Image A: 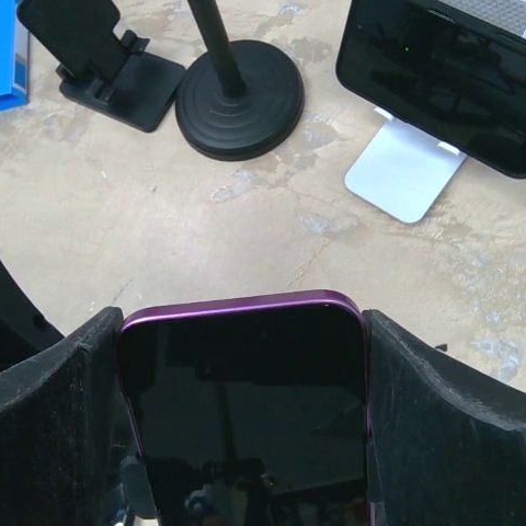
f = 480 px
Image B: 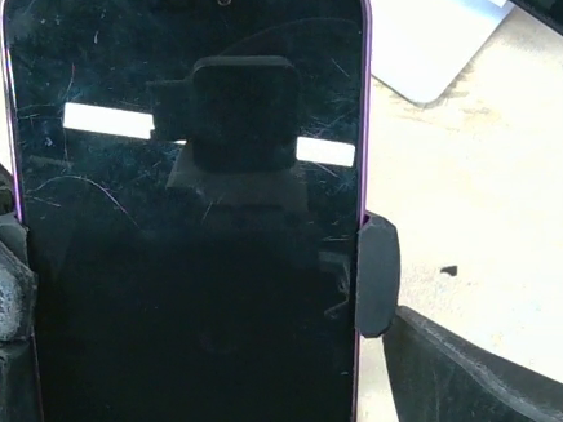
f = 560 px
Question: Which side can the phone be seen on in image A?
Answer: right

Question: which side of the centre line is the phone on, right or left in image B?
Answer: left

